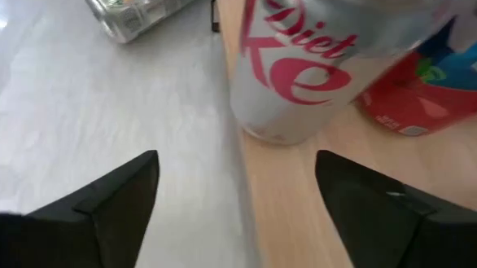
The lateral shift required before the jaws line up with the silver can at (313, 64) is 24 mm right.
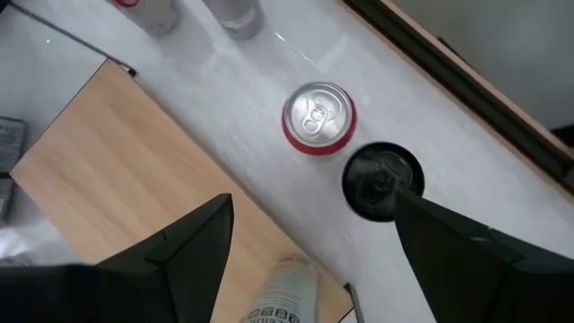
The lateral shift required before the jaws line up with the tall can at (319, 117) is 15 mm right.
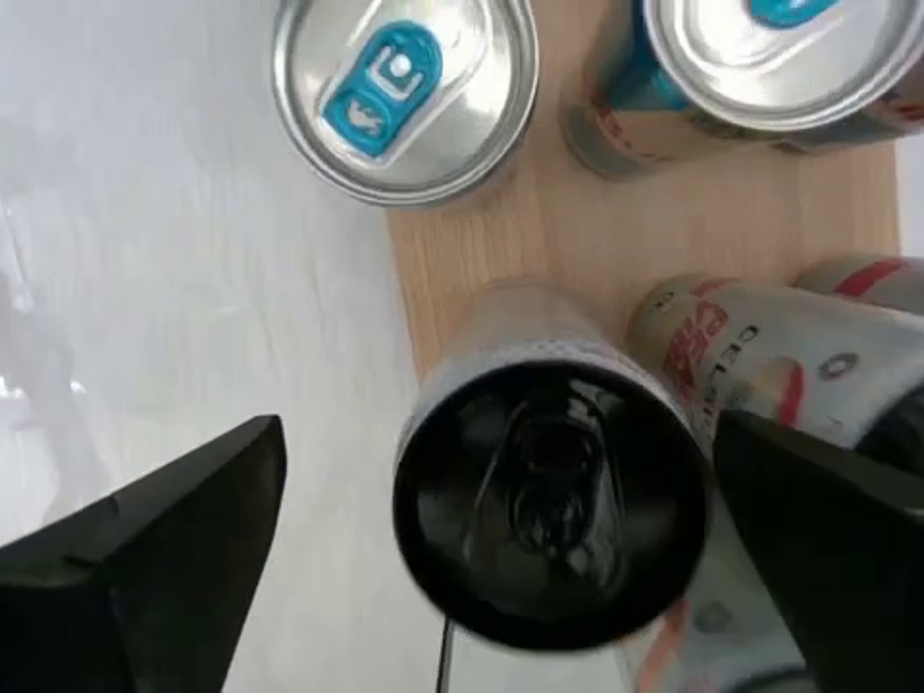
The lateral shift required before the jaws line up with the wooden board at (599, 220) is 52 mm right.
